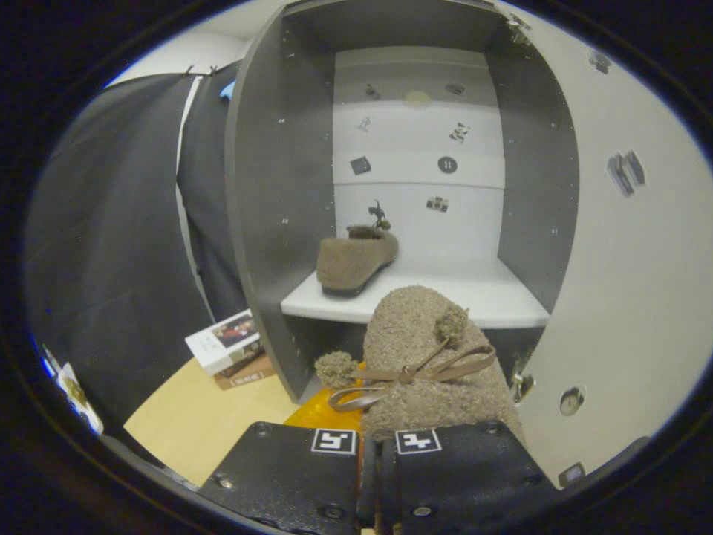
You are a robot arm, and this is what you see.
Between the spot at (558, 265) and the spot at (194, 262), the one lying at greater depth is the spot at (194, 262).
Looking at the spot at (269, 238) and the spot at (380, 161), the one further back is the spot at (380, 161).
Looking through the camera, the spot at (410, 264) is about 0.41 metres away.
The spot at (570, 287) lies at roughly 0.16 metres from the camera.
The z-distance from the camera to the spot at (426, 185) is 0.43 metres.
